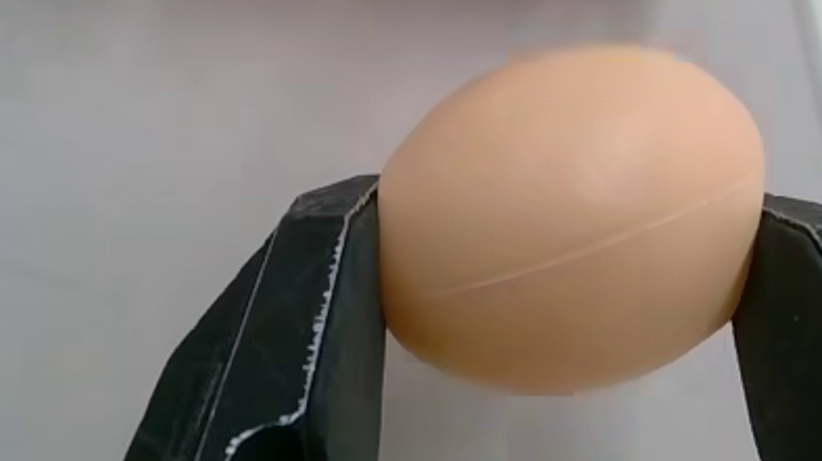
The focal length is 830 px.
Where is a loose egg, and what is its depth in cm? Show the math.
Location: (570, 213)
Opposite edges: (380, 220), (758, 220)
Size in pixels = 758 - 380 = 378 px
True size ≈ 4.0 cm
Distance from the camera = focal length · true size / size in pixels = 830 · 4.0 / 378 = 8.8 cm
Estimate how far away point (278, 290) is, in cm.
7.0
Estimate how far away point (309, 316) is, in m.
0.067
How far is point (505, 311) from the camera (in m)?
0.082
